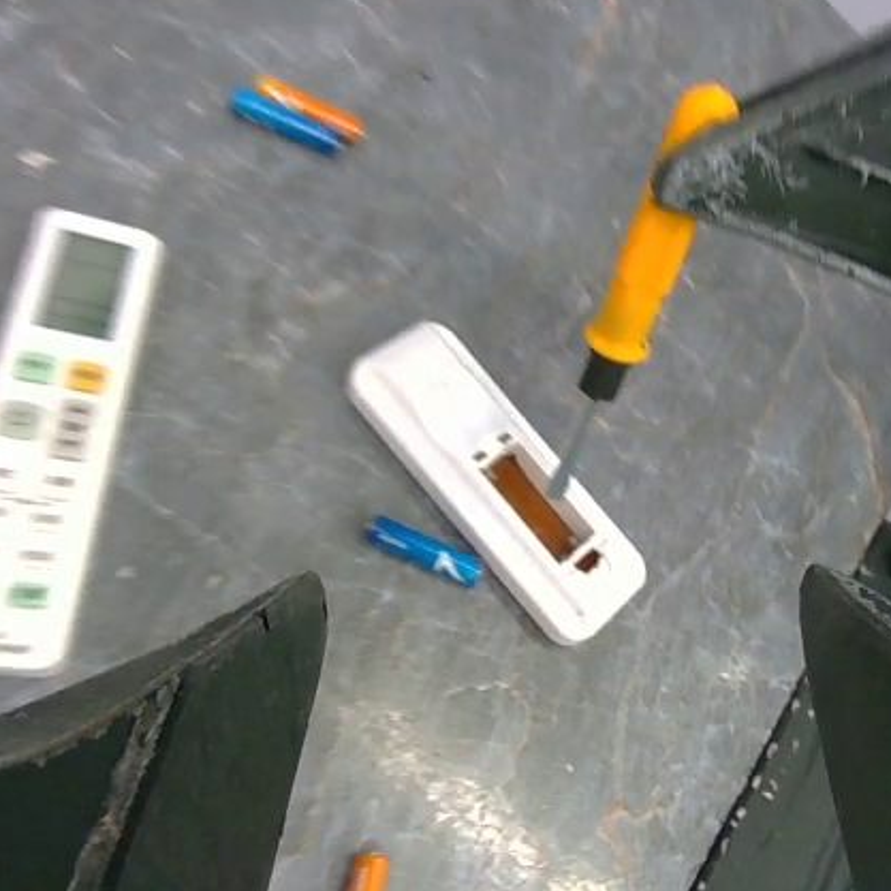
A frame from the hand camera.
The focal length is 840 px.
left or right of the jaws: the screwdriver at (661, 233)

Right.

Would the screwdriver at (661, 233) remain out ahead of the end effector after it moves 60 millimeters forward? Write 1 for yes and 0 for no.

1

